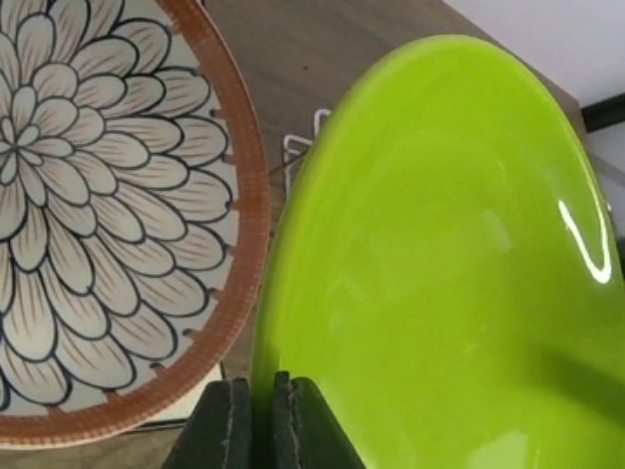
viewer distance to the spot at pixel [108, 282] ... 10 inches
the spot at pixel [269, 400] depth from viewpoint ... 3 inches
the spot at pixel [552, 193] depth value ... 7 inches
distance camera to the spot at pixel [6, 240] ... 9 inches
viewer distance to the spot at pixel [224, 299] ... 11 inches
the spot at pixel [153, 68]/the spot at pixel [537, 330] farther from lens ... The spot at pixel [153, 68]
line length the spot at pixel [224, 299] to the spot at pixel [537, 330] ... 5 inches
